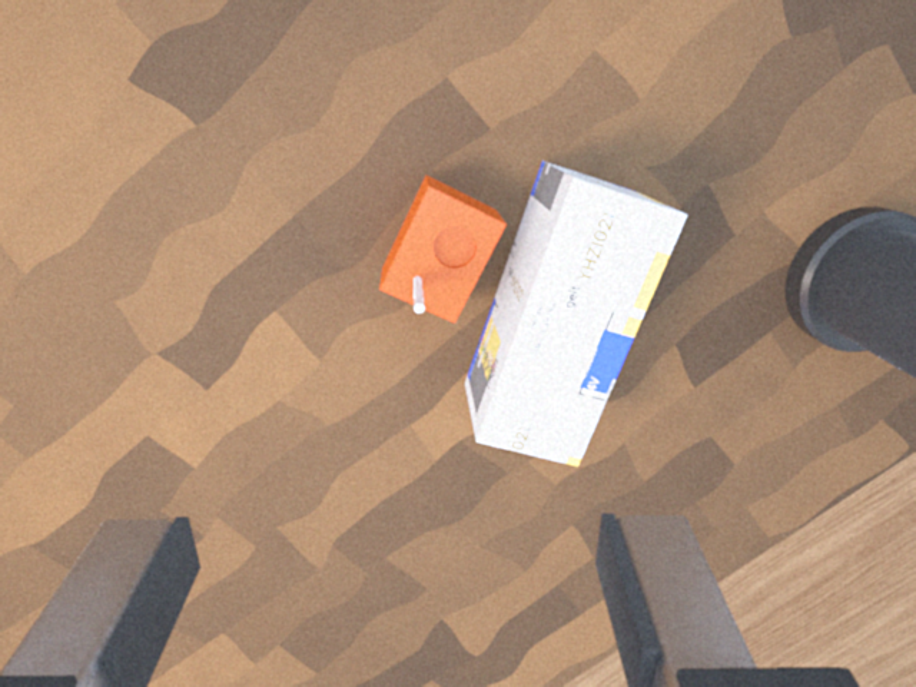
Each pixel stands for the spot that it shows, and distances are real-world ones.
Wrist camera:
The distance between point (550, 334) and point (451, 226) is 7.7 cm.
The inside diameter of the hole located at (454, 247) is 2.3 cm.
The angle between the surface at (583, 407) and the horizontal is 0 degrees.
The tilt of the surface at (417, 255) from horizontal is 0 degrees.
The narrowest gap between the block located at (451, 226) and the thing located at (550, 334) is 1.7 cm.
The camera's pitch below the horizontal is 68 degrees.
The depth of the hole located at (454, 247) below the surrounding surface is 0.4 cm.
